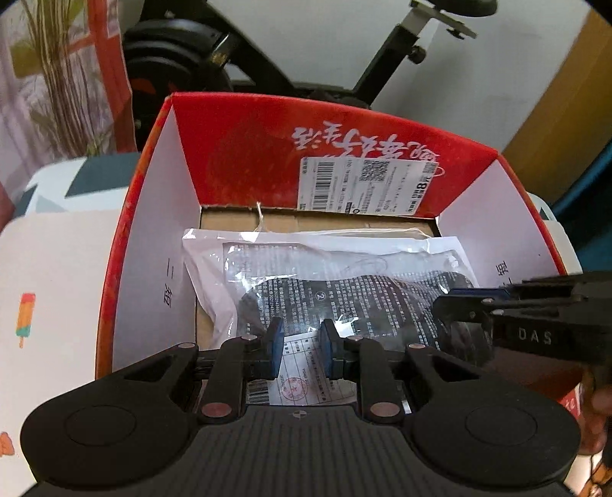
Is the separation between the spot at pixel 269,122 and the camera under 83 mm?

No

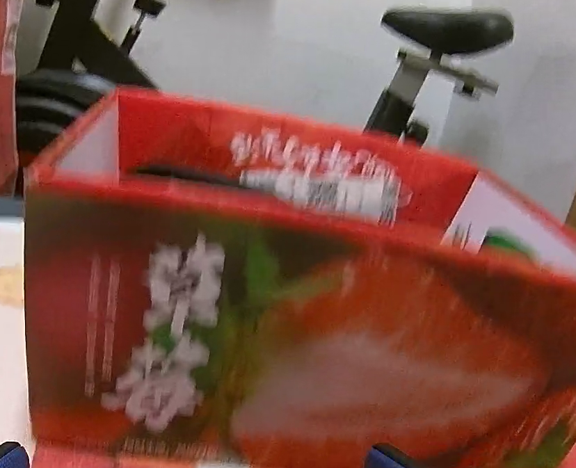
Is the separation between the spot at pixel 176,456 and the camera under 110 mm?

No

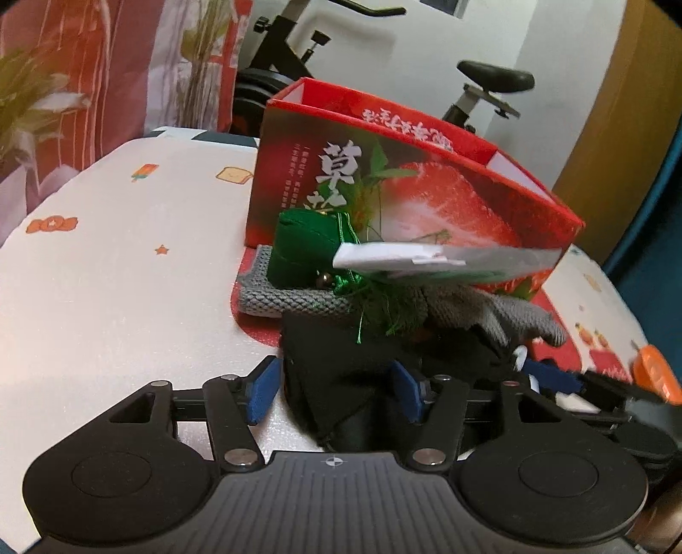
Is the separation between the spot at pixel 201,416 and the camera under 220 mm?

Yes

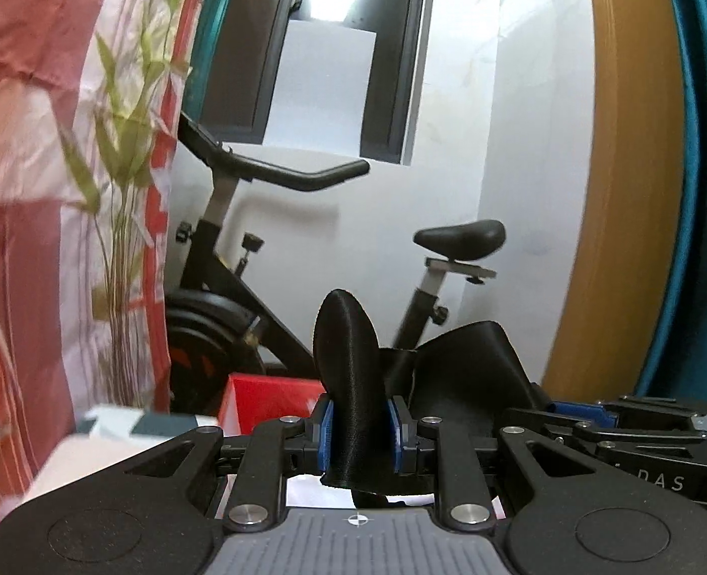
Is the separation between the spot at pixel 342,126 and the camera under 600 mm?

No

